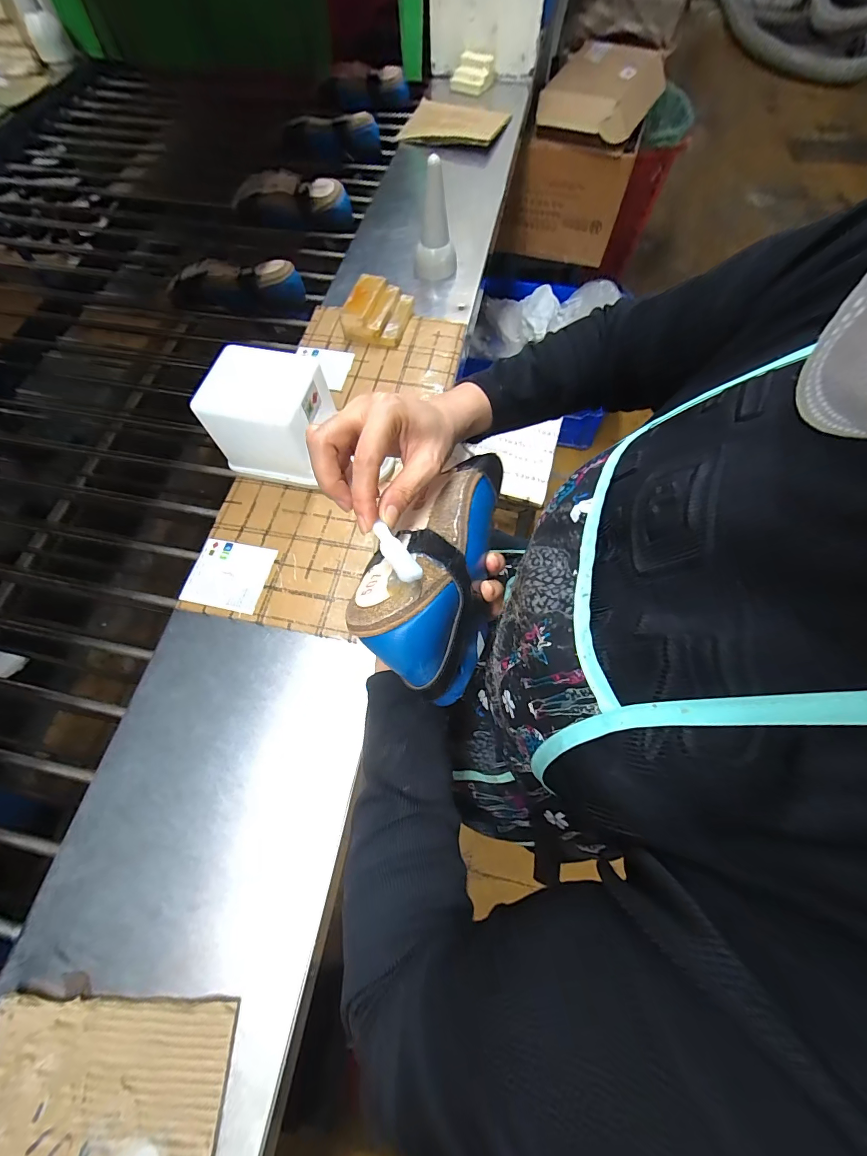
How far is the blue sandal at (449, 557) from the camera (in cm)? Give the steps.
Edges: (497, 457), (392, 670)
True size ≈ 17.0 cm
Apparent size = √((497 − 392)² + (670 − 457)²) = 237 px
Focal length ≈ 390 px
Depth = focal length × true size ÷ apparent size = 390 × 17.0 ÷ 237 = 28.0 cm
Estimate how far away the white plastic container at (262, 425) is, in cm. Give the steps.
Edges: (198, 386), (334, 413)
True size ≈ 15.5 cm
Apparent size = √((334 − 198)² + (413 − 386)²) = 139 px
Depth = focal length × true size ÷ apparent size = 390 × 15.5 ÷ 139 = 43.5 cm
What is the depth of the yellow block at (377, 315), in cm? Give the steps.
Edges: (384, 278), (354, 343)
True size ≈ 10.2 cm
Apparent size = √((384 − 354)² + (343 − 278)²) = 72 px
Depth = focal length × true size ÷ apparent size = 390 × 10.2 ÷ 72 = 55.2 cm
